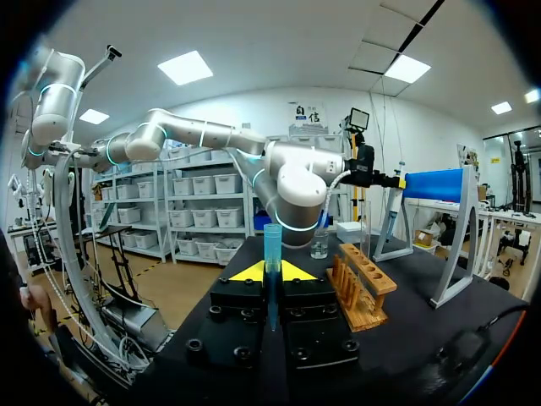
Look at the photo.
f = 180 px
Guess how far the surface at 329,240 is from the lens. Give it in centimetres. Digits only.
75.3
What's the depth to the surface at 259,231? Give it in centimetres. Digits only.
202.1
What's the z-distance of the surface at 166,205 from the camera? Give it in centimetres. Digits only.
213.6
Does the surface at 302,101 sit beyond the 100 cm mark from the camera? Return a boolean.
true
